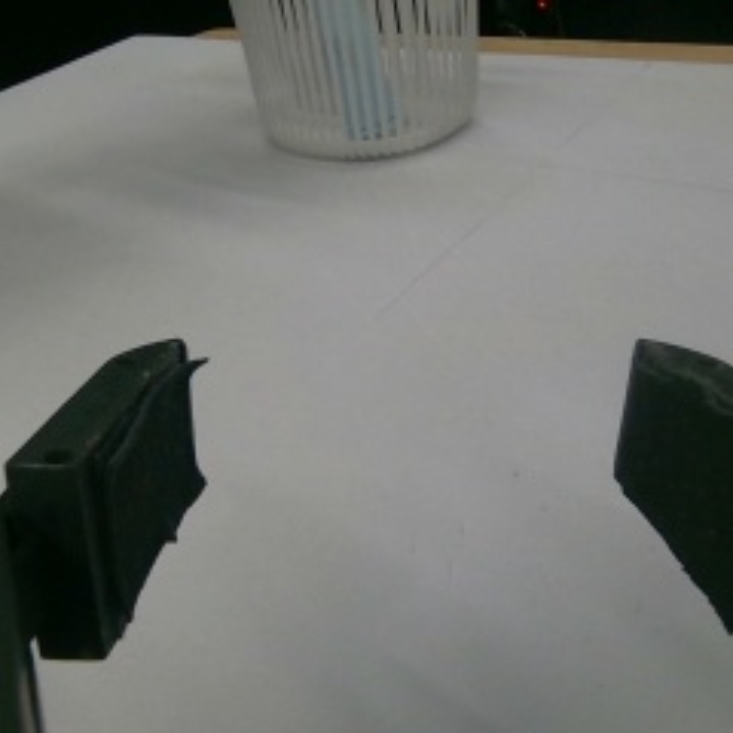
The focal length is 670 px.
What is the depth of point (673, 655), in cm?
13.6
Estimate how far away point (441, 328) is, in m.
0.229
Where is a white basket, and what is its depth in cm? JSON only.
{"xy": [361, 65], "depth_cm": 30.7}
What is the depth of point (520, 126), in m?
0.348
